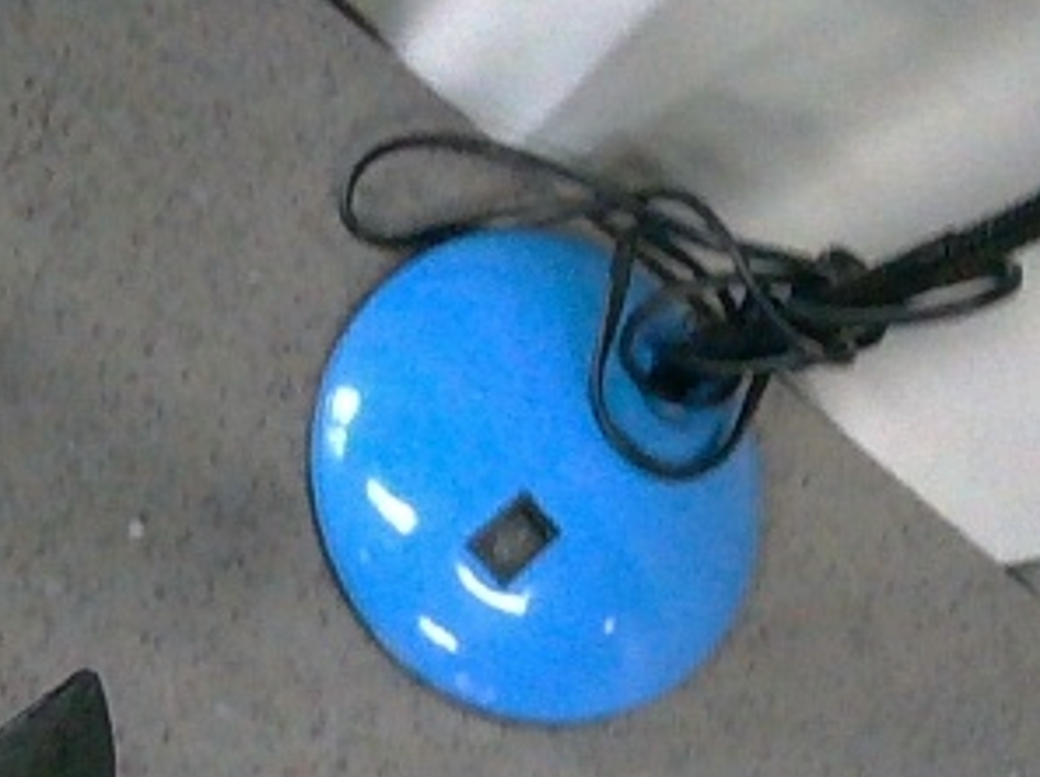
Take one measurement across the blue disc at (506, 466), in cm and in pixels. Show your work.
True span ≈ 13.3 cm
Endpoints: (375, 292), (673, 685)
Span in pixels = √((673 − 375)² + (685 − 292)²) = 493 px
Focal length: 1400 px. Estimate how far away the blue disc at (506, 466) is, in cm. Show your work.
Distance = focal length × true span / span in pixels = 1400 × 13.3 / 493 = 37.8 cm
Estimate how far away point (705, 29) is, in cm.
33.8
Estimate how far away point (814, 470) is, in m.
0.44
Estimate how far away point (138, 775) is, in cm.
32.1
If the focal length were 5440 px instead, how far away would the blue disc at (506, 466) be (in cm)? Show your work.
Distance = focal length × true span / span in pixels = 5440 × 13.3 / 493 = 146.8 cm
